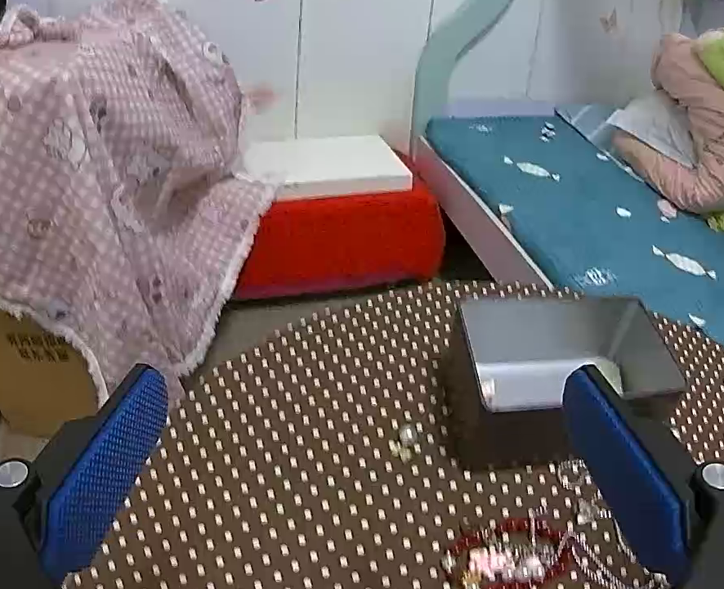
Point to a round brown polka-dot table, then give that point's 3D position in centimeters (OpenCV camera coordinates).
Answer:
[300, 561], at (-3.4, 14.9, 24.8)

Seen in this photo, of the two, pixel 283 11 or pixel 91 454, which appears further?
pixel 283 11

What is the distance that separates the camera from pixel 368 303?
1.388ft

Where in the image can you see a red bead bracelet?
(500, 557)

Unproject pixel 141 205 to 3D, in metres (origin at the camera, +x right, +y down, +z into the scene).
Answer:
(-0.415, -0.157, 0.868)

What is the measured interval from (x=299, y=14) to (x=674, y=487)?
4.792ft

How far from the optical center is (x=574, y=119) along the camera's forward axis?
157.5 centimetres

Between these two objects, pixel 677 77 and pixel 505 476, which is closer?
pixel 505 476

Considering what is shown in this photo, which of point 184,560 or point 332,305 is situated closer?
point 184,560

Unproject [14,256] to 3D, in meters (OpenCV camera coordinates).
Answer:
(-0.570, -0.043, 0.679)

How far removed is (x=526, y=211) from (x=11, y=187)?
1.059 meters

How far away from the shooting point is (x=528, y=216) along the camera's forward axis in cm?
110.8

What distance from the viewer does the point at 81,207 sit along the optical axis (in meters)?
0.652

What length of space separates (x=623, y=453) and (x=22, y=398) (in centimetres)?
119.8

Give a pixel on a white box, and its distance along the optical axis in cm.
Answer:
(335, 169), 132.7 cm

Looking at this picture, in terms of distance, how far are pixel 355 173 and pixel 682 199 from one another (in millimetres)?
920

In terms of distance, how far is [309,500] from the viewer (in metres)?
0.280

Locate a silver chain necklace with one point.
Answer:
[610, 561]

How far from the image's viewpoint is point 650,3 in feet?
4.704

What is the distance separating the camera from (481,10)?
1341 millimetres

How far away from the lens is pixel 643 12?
1.454m

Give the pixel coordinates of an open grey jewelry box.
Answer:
[561, 373]
